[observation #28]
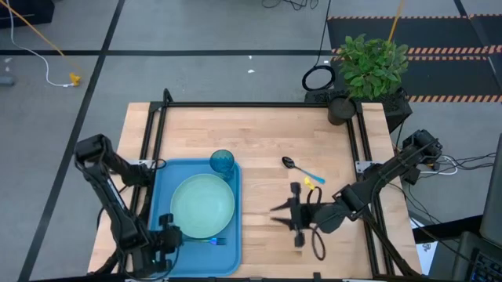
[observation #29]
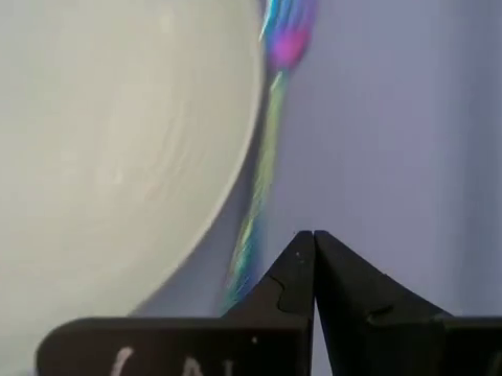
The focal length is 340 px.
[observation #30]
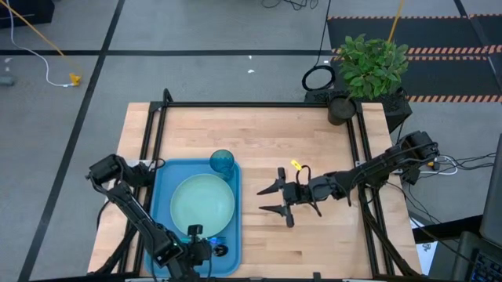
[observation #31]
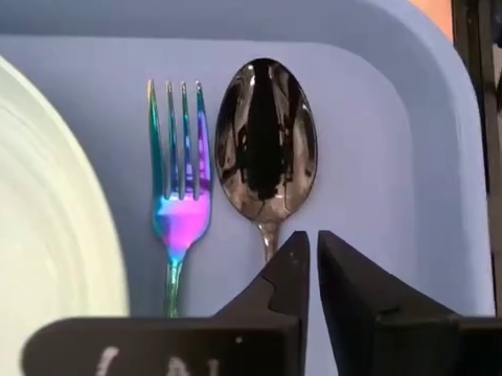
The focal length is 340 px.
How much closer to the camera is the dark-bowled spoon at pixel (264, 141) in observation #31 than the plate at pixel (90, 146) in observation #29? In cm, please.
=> 2.7 cm
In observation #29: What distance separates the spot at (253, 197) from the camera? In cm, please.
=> 17.1 cm
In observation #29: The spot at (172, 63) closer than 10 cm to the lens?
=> no
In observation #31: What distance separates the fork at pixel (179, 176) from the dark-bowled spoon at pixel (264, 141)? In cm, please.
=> 4.3 cm
